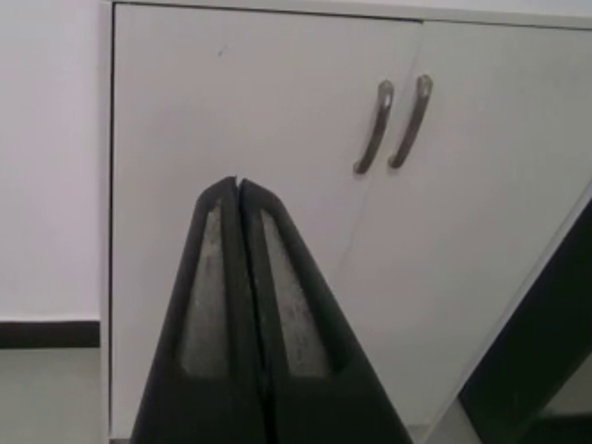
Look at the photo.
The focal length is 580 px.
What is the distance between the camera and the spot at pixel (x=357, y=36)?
About 52.3 cm from the camera.

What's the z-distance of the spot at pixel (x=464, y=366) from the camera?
Roughly 95.1 cm.

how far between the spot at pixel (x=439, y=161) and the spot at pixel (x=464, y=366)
Approximately 42.4 cm.

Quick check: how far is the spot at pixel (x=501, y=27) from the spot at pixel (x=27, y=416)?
approx 97.7 cm

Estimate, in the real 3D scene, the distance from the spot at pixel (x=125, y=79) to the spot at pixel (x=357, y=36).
Around 20.4 cm.

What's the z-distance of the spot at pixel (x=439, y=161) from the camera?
I'd estimate 65.5 cm.

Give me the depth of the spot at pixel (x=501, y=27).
Roughly 56.9 cm from the viewpoint.

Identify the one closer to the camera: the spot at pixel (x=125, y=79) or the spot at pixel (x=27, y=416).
That's the spot at pixel (x=125, y=79).

